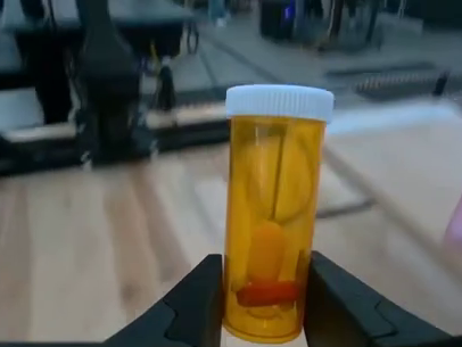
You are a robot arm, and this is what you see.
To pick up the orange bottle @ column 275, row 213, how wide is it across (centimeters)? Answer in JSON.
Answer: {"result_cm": 2.3}
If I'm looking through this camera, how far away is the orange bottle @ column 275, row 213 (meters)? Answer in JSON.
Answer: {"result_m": 0.091}
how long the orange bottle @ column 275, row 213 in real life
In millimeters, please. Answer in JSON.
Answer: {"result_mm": 64}
